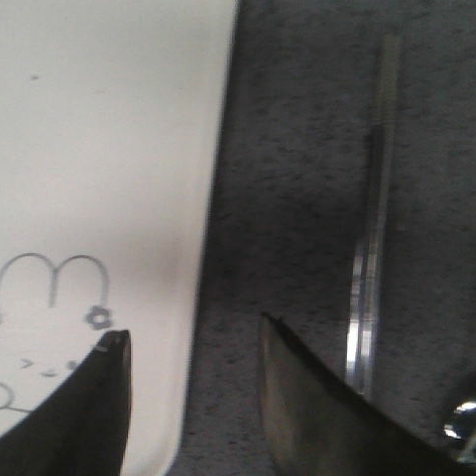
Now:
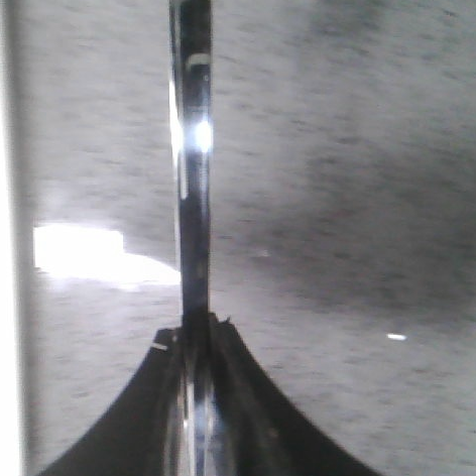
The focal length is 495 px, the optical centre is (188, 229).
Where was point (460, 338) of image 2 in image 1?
out of view
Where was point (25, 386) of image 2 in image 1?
[193, 352]
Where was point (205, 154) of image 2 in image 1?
moved
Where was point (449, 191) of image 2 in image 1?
out of view
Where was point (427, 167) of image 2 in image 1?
out of view
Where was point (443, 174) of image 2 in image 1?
out of view
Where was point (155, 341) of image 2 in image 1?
on the gripper
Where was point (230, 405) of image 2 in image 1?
on the gripper
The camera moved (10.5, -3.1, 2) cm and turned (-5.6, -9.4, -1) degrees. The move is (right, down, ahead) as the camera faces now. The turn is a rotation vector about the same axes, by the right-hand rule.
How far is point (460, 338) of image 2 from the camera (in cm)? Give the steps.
Match in image 1: out of view, so can't triangulate
Depth by eye ≈ 18.7 cm
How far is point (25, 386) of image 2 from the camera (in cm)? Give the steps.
Match in image 1: (193, 352)
Lens distortion: small
Corrected for the turn = (193, 352) rotated by (5.6, 9.4, 1) degrees = (273, 304)
Parallax in x = 273 - 25 = 248 px
Pixels from centre = 273 - 188 = 85 px
Depth = (focal length · move right - pixels from centre · move ahead) / parallax = (495 · 10.5 - 85 · 2) / 248 = (5197.5 - 170) / 248 = 5027.5 / 248 = 20.3 cm
